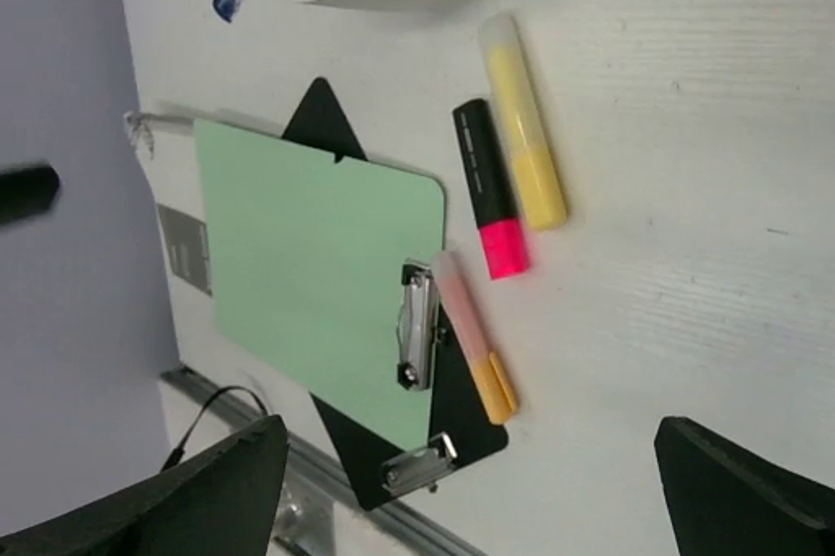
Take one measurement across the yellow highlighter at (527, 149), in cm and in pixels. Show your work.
Physical span ≈ 12.1 cm
Endpoints: (490, 18), (550, 228)
Span in pixels = √((550 − 490)² + (228 − 18)²) = 218 px
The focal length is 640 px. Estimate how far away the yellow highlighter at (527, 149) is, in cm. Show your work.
Depth = focal length × physical span ÷ span in pixels = 640 × 12.1 ÷ 218 = 35.5 cm
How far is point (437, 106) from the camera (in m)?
0.403
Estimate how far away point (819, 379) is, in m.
0.286
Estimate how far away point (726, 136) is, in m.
0.288
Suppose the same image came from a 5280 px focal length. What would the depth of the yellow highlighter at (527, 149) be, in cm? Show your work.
Depth = focal length × physical span ÷ span in pixels = 5280 × 12.1 ÷ 218 = 293.1 cm
